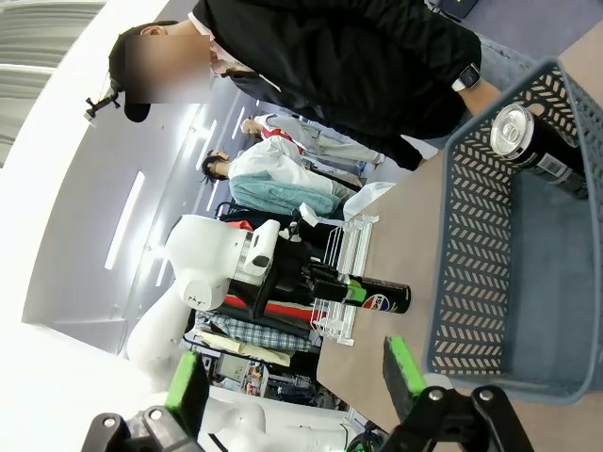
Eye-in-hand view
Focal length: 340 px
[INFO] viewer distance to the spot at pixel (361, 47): 62.5cm
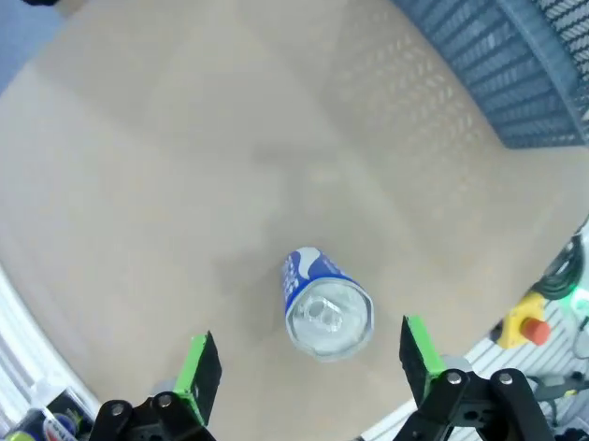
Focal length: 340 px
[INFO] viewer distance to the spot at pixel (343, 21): 30.5cm
